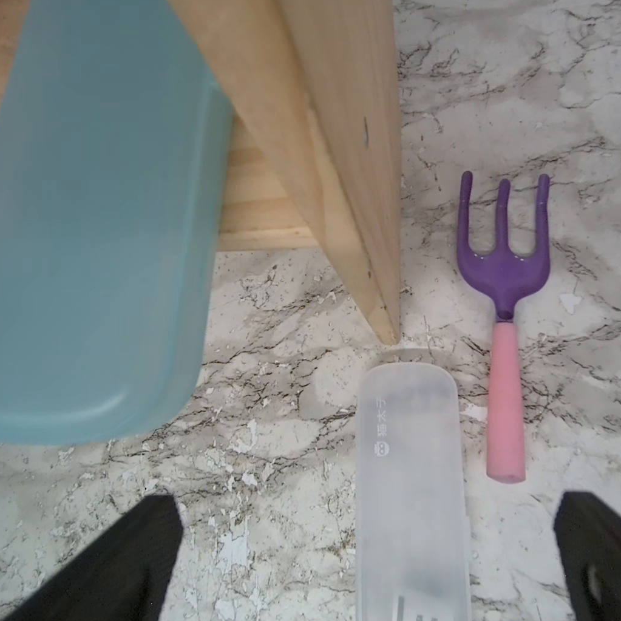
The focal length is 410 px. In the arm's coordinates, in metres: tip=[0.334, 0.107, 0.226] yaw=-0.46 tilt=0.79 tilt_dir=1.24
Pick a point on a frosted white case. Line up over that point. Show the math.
Frosted white case: pixel (410, 494)
Going straight down, the gripper lands at: (401, 464)
Offset right in the image: about 0.005 m
Offset up in the image: about -0.017 m
Image right, in the arm's axes = (cos(yaw), sin(yaw)) = (cos(-0.46), sin(-0.46)) = (0.896, -0.444)
Image up, in the arm's axes = (-sin(yaw), cos(yaw)) = (0.444, 0.896)
Move = offset right * image right + offset up * image up = 0.005 * (0.896, -0.444) + (-0.017) * (0.444, 0.896) = (-0.003, -0.017) m
Target = tip + move = (0.334, 0.107) + (-0.003, -0.017) = (0.331, 0.090) m
Distance to move = sqrt((-0.003)^2 + (-0.017)^2) = 0.017 m
Already lined up (within 0.02 m)? 0.017 < 0.02, so yes
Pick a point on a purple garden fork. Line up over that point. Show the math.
Purple garden fork: pixel (504, 255)
Going straight down, the gripper lands at: (401, 464)
Offset right in the image: about 0.086 m
Offset up in the image: about 0.145 m
Image right, in the arm's axes = (cos(yaw), sin(yaw)) = (cos(-0.46), sin(-0.46)) = (0.896, -0.444)
Image up, in the arm's axes = (-sin(yaw), cos(yaw)) = (0.444, 0.896)
Move = offset right * image right + offset up * image up = 0.086 * (0.896, -0.444) + 0.145 * (0.444, 0.896) = (0.141, 0.092) m
Target = tip + move = (0.334, 0.107) + (0.141, 0.092) = (0.475, 0.199) m
Distance to move = sqrt(0.141^2 + 0.092^2) = 0.168 m
Already lined up (within 0.02 m)? 0.168 >= 0.02, so no
